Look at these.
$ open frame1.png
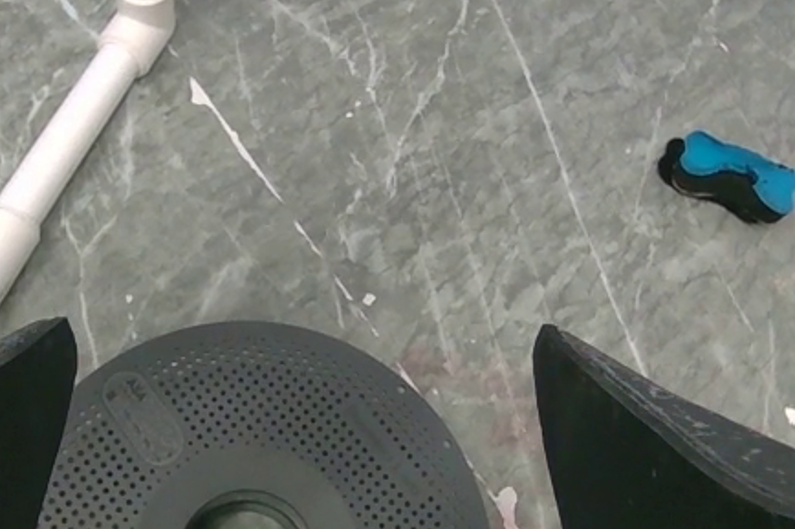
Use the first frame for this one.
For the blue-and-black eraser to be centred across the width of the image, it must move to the left.
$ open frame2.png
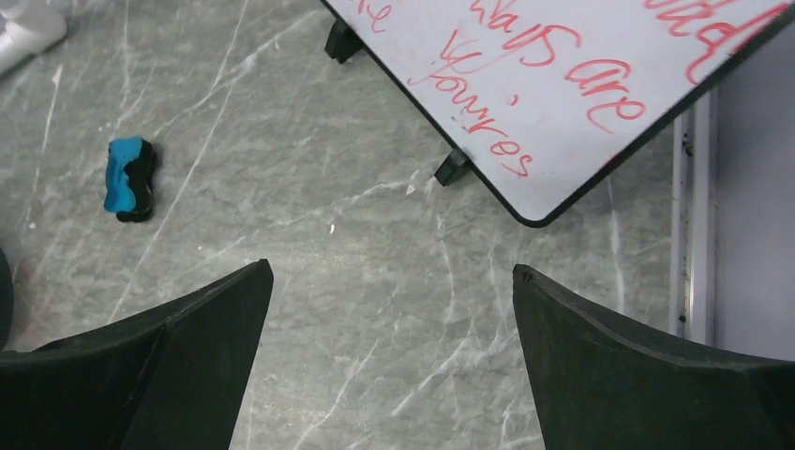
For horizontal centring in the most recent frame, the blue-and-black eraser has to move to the right.
